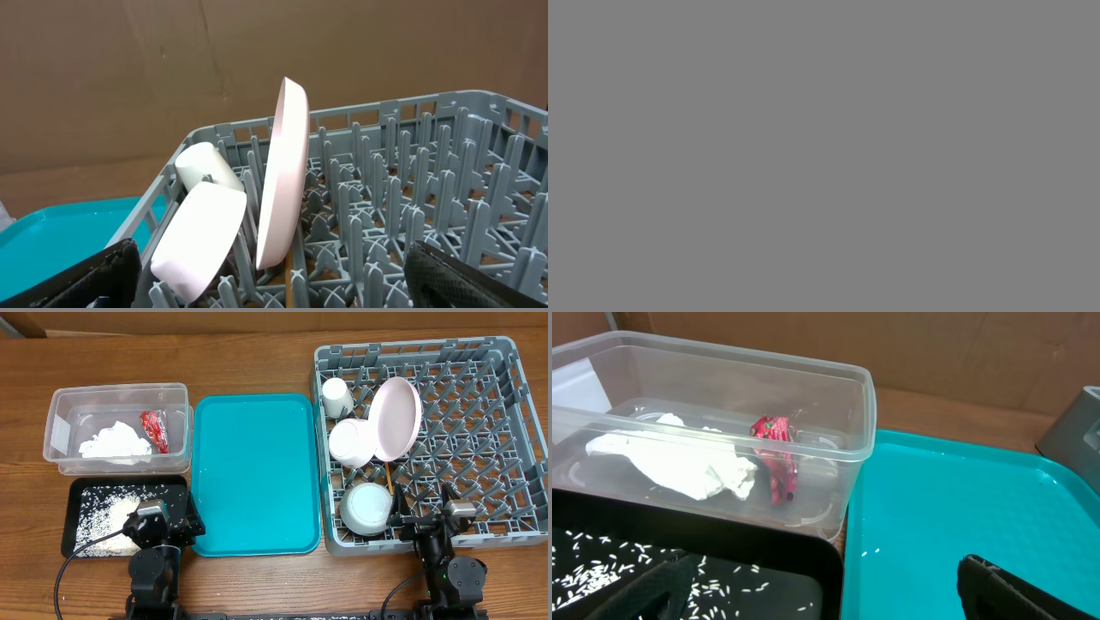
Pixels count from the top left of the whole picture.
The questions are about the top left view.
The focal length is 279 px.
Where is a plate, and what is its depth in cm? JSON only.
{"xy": [286, 172], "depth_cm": 19.7}
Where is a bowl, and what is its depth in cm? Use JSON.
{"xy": [200, 230], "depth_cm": 24.3}
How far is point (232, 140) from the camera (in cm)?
49.0
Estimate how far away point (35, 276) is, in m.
0.365
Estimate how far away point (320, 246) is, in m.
0.315
